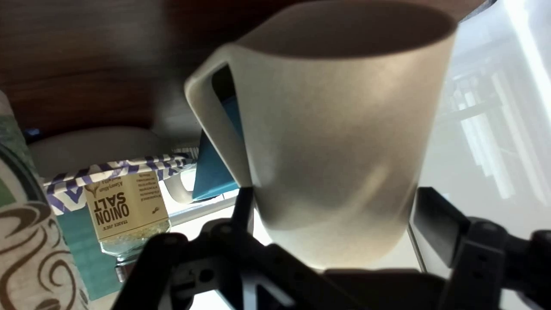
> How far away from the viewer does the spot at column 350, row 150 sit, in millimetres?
The spot at column 350, row 150 sits about 104 millimetres away.
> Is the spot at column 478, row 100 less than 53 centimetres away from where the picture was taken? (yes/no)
No
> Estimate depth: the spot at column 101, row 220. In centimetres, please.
24.2 centimetres or so.
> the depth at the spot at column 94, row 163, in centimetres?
It's 19.9 centimetres away.
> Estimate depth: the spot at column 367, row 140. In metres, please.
The spot at column 367, row 140 sits about 0.101 metres away.
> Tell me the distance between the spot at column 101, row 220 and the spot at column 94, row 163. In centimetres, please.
Roughly 6.5 centimetres.
